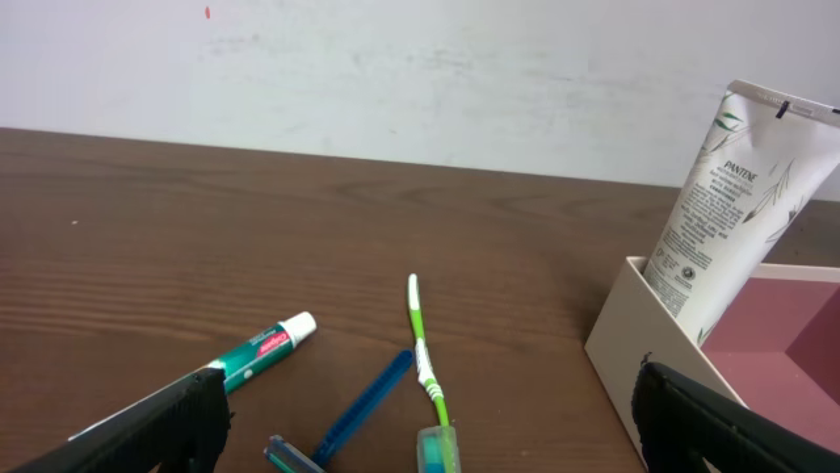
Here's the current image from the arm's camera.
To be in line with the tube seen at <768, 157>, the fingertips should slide 18 centimetres right.
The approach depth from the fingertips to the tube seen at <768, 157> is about 14 centimetres.
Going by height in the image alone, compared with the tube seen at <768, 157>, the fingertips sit lower.
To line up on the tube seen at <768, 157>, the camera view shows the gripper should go up.
